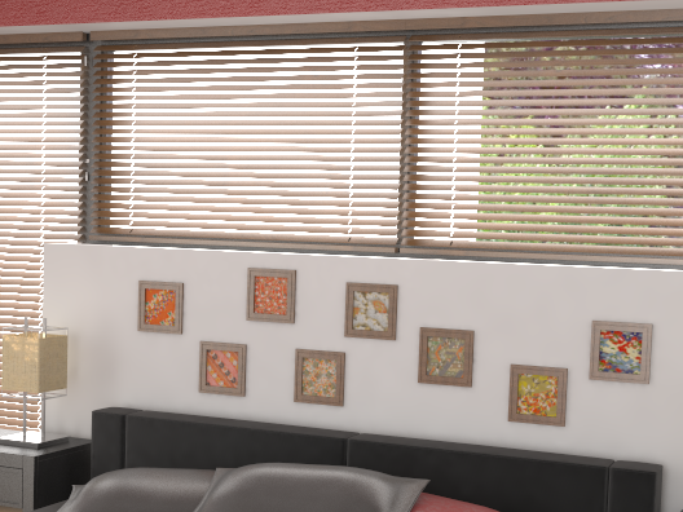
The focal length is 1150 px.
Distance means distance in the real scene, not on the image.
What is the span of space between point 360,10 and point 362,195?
27.4 inches

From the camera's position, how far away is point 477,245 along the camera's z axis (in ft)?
14.1

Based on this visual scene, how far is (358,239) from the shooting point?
14.7 feet

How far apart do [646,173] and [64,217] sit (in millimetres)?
2511

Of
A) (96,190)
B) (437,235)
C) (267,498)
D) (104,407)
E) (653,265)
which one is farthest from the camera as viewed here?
(96,190)

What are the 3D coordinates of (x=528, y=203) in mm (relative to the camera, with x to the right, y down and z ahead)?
(697, -194, 4271)

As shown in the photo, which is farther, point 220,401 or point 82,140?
point 82,140

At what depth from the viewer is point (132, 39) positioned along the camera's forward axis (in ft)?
16.2

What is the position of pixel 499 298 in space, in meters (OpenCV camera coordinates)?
(0.55, 0.15, 3.97)

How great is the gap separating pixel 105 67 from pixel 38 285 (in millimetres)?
992

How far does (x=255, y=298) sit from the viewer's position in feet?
14.3

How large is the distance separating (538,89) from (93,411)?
6.82 ft

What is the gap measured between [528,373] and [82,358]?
1.86 m

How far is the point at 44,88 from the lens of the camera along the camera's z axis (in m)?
5.11

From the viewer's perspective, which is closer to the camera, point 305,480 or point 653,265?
point 305,480

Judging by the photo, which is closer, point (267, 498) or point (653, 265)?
point (267, 498)

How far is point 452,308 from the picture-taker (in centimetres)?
404

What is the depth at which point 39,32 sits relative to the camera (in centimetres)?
507

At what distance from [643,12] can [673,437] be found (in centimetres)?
148

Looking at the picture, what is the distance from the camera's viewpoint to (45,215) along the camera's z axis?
517cm

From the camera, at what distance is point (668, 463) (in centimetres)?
373

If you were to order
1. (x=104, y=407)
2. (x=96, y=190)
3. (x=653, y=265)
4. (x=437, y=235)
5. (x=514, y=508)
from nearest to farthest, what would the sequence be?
(x=514, y=508), (x=653, y=265), (x=437, y=235), (x=104, y=407), (x=96, y=190)

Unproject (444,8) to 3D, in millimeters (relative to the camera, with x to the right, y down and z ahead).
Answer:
(370, -885, 4157)
